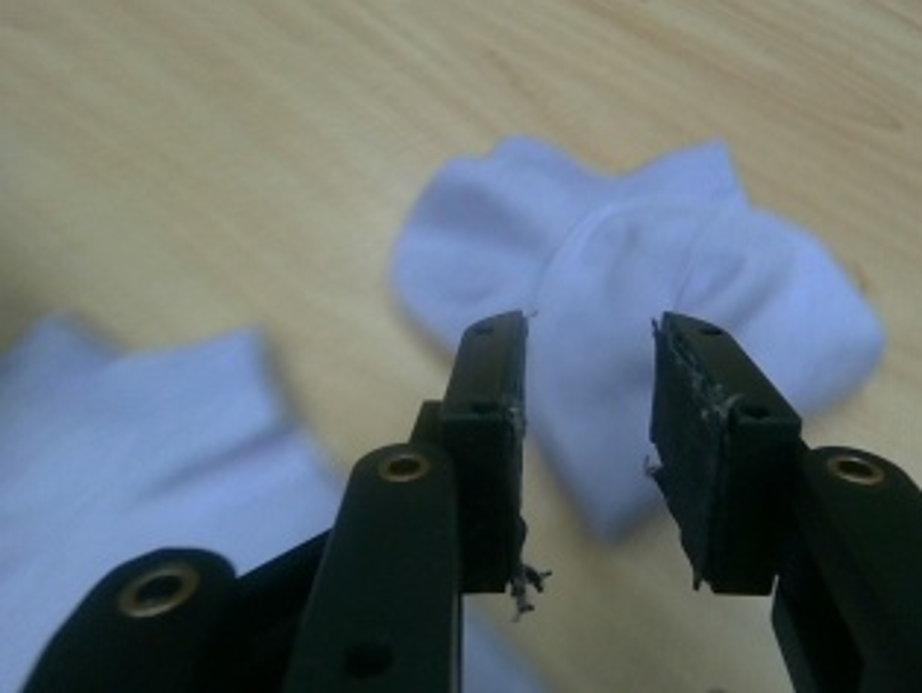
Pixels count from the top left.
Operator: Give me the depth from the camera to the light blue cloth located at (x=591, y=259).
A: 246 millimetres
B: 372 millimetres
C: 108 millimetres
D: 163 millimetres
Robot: D
